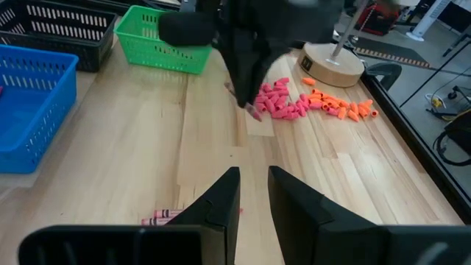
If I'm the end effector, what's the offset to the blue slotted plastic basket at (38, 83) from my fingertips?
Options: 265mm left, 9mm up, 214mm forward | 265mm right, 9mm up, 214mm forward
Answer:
265mm left, 9mm up, 214mm forward
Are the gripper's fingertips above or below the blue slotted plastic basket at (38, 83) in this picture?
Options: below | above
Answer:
below
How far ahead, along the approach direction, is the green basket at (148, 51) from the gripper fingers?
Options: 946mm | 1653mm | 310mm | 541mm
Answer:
310mm
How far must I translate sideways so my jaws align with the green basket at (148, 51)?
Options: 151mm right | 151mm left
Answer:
151mm left
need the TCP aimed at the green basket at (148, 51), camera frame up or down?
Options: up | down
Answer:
up
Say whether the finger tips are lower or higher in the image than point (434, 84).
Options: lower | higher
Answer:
lower
